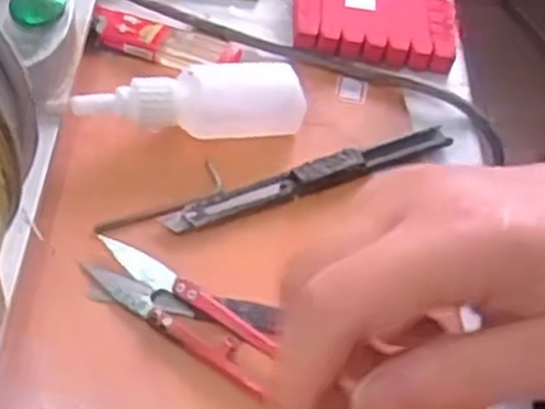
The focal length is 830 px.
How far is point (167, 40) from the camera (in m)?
0.403
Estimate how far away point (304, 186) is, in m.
0.353
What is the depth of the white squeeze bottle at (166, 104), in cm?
36.7
